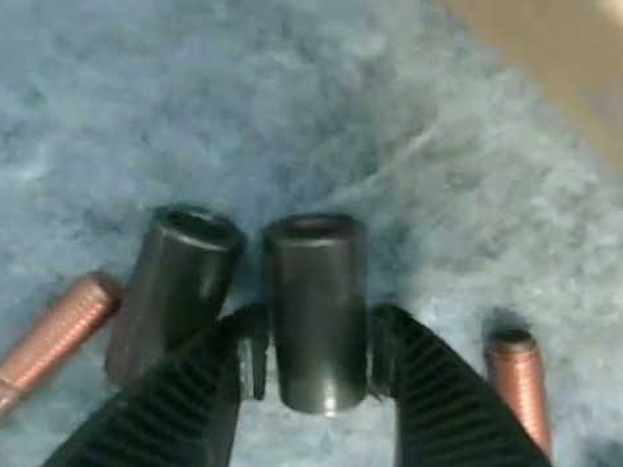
In this picture, how far from the camera is the point at (270, 159)? 11.4 cm
How far into the scene is the grey carpet located at (34, 54), counting from the camera? 11.1 cm
Please compute the straight-line distance between the cardboard box located at (559, 41) and the grey carpet located at (34, 54). 9.1 cm
Is the bolt located at (8, 375) at less than 5.7 cm from the camera? (Y/N) N
What's the z-distance of the cardboard box located at (559, 41) from the camera? 7.4 cm
Tell me the distance from the viewpoint to the point at (416, 314). 12.2 cm
What's farther from the viewpoint: the point at (253, 419) or the point at (479, 76)? The point at (253, 419)
